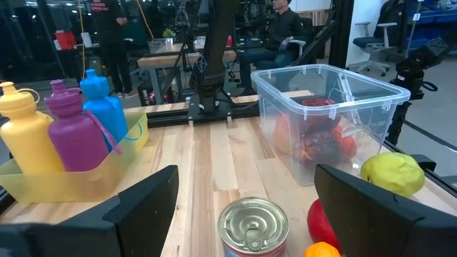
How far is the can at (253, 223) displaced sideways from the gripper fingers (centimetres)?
1.7 cm right

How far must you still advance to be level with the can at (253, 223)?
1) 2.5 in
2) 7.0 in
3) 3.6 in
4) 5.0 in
4

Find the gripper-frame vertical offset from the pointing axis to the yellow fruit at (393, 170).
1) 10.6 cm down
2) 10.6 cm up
1

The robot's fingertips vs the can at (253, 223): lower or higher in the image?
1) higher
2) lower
1

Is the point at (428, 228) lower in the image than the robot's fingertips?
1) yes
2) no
1

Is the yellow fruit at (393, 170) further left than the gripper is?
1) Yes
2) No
2

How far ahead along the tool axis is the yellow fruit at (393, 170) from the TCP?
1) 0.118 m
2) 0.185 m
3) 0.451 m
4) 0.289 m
2

